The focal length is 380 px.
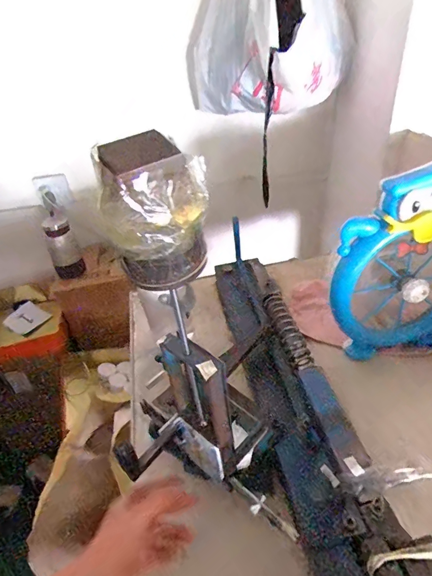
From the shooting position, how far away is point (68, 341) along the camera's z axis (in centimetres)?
108.9

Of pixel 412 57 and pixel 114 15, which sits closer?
pixel 114 15

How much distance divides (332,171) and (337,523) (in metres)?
0.994

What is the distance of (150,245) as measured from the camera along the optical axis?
22.5 cm

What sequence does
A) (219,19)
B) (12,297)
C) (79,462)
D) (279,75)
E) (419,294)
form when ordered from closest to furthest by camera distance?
(419,294)
(79,462)
(279,75)
(219,19)
(12,297)

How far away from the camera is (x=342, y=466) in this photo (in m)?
0.349

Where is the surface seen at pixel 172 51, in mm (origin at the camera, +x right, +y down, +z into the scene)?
(-98, -537, 864)

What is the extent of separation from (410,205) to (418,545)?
388 mm

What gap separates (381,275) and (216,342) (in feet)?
1.089

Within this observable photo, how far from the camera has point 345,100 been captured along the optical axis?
999 mm

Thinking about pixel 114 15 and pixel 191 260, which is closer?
pixel 191 260

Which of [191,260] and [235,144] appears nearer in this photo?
[191,260]

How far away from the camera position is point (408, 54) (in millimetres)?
702

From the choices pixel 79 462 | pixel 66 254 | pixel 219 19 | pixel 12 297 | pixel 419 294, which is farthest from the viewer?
pixel 12 297

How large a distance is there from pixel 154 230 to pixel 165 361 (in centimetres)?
18.5

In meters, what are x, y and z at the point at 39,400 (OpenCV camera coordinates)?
(-0.522, 0.331, 1.123)

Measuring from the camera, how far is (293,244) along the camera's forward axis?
1269 millimetres

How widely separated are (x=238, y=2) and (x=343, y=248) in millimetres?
545

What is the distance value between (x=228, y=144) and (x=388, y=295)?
0.675 metres

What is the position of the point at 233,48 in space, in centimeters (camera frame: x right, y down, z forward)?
(3.5, -48.0, 76.5)

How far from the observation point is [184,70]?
3.049ft

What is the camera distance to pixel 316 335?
72.3 centimetres

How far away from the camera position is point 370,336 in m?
0.630
